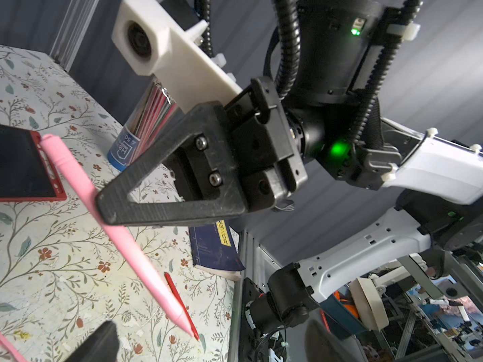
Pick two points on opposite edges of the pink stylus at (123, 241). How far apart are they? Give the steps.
Actual size ~ 12.0 cm
Endpoints: (45, 135), (193, 335)
Apparent size = sqrt((193 - 45)**2 + (335 - 135)**2) = 249 px
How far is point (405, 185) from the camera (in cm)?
24.8
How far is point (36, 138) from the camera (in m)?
0.390
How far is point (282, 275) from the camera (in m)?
0.432
